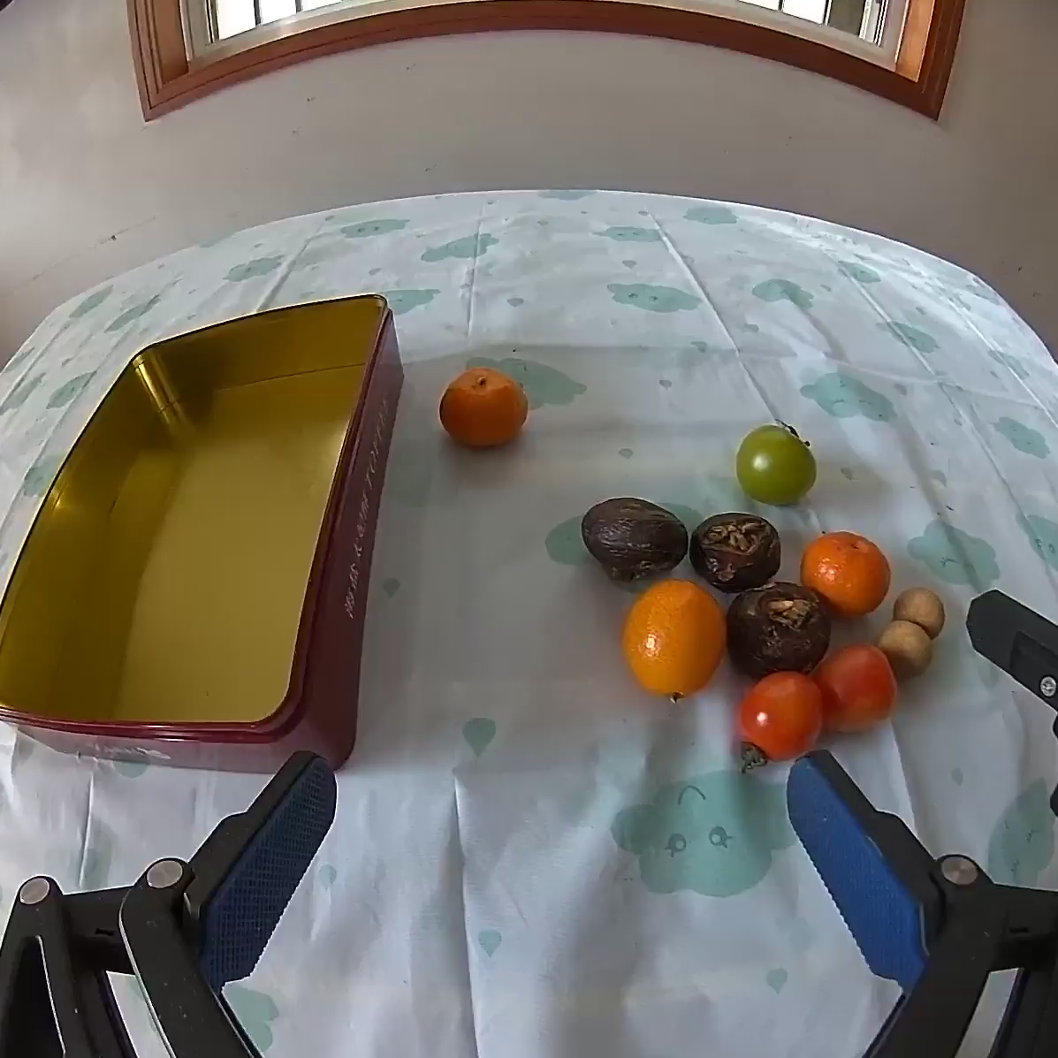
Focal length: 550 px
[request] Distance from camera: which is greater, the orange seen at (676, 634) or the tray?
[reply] tray
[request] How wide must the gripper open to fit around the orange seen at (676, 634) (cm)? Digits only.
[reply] 3
